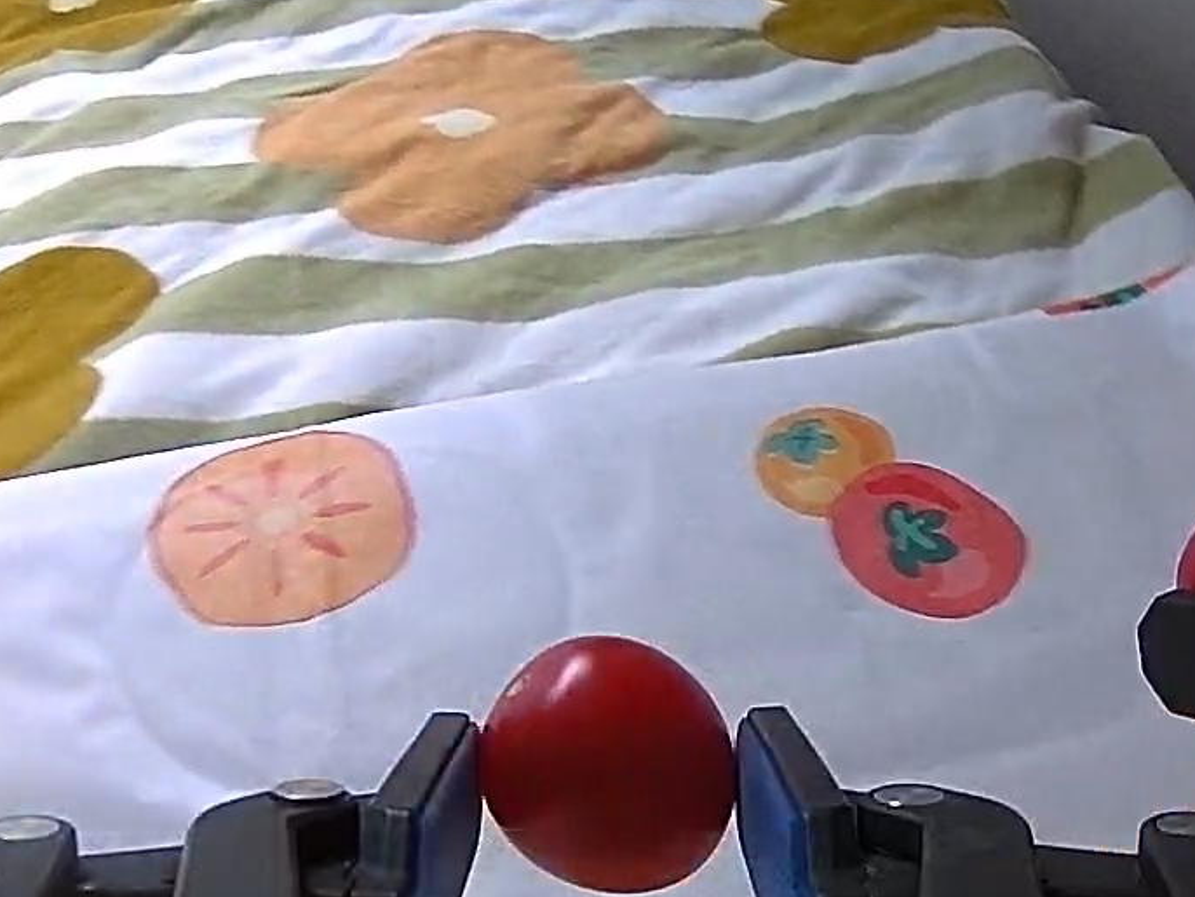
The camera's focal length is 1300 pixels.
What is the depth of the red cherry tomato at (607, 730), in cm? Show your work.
Real size ≈ 3.0 cm
Edges: (607, 636), (607, 892)
Size in pixels = 892 - 636 = 256 px
Depth = focal length · real size / size in pixels = 1300 · 3.0 / 256 = 15.2 cm
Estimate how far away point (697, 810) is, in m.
0.144
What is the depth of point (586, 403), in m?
0.419
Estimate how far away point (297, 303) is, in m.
0.735
